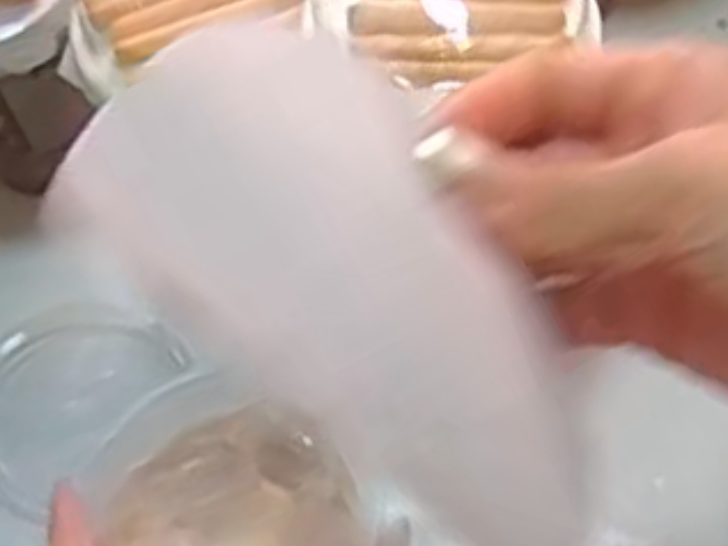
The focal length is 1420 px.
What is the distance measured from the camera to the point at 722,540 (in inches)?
20.34

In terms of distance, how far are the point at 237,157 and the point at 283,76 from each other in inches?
0.83

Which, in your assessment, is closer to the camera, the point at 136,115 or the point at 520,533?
the point at 136,115

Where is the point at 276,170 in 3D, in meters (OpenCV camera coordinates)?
(-0.016, -0.019, 0.264)

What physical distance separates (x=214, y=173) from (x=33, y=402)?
1.049ft

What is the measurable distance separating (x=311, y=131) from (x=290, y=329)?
0.123 feet

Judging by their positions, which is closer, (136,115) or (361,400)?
(136,115)

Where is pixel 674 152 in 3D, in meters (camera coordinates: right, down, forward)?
(0.061, -0.024, 0.284)

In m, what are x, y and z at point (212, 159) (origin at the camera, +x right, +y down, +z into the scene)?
(-0.027, -0.020, 0.257)

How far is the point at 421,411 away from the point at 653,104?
0.090m

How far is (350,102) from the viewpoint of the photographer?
28.5 centimetres

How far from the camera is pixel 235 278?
26.5 cm

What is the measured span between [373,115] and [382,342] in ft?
0.155

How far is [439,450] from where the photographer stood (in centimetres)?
27.9

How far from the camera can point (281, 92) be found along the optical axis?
26.9 cm

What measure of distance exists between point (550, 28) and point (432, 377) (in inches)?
7.69

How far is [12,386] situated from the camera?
1.825 ft

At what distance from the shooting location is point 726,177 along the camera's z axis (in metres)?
0.280

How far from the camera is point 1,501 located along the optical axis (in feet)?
1.774

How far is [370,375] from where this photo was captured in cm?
27.5
